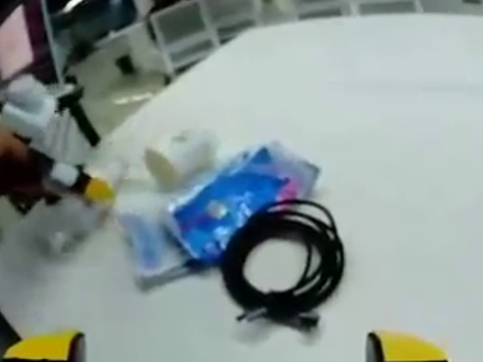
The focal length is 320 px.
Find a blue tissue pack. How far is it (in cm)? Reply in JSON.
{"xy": [262, 177], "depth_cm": 33.6}
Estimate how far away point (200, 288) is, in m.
0.287
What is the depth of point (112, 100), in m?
3.843
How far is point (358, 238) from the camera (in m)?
0.266
